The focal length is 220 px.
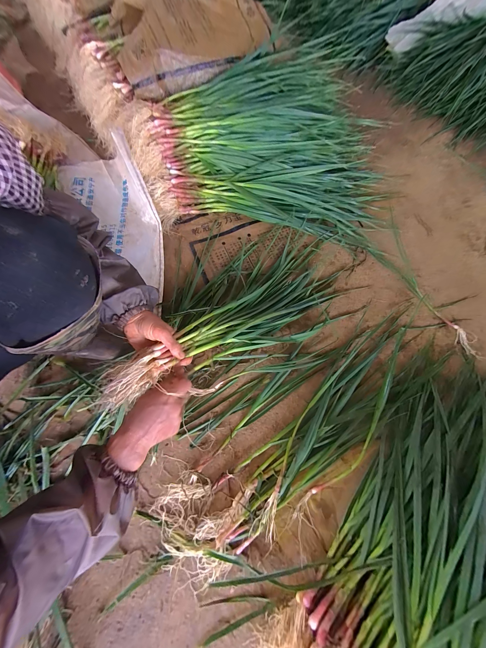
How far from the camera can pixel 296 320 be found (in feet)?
1.83

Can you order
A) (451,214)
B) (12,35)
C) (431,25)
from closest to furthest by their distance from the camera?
(451,214), (431,25), (12,35)

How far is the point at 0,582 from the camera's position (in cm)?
19.7

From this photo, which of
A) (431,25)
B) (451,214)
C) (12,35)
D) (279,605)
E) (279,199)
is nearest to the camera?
(279,605)

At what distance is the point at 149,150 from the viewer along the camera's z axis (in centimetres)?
58.2

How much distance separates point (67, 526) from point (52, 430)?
313 mm

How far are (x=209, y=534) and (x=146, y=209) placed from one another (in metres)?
0.79

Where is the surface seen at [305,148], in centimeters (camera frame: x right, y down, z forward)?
(18.3, -51.6, 64.0)

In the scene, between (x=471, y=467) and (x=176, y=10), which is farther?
(x=176, y=10)

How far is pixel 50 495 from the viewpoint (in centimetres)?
24.8

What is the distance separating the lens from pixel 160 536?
1.341ft

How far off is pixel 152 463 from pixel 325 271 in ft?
2.03

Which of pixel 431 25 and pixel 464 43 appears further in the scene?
pixel 431 25

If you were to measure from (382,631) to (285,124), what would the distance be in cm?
107.7

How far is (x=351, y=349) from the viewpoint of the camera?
53.6cm

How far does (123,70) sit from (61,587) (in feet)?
3.58

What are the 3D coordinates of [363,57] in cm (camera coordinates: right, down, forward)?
(46.4, -102.8, 83.9)

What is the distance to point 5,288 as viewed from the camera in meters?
0.17

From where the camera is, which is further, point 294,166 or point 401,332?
point 294,166

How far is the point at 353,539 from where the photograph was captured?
0.40m

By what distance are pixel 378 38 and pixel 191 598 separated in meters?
1.81

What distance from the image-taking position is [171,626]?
37.8 centimetres

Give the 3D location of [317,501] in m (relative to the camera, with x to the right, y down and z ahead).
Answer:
(0.150, 0.357, 0.439)
